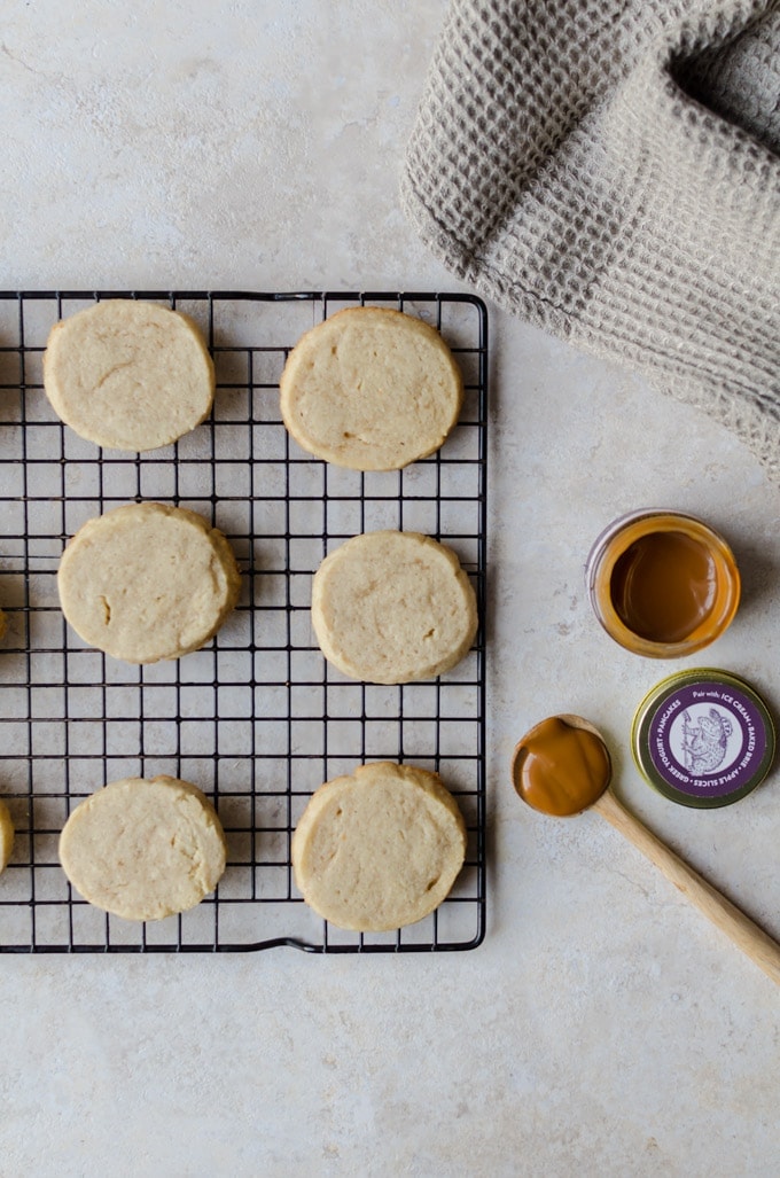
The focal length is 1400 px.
Along the viewing direction, how far away is the glass jar of caramel at <662, 583>? In centimetres, please. Number only. 50.6
At what distance from the camera does the round shortbread cookie at <146, 580> appear? In centimetres, please. Number only. 50.0
distance from the glass jar of caramel at <662, 583> to the round shortbread cookie at <146, 580>? In centimetres, please. Number only. 18.5
Distance of the surface at <63, 227> from the lens? In centimetres, please. Number only. 51.5
Give me the depth of the surface at <574, 572>. In centimetres, please. Number only. 52.6
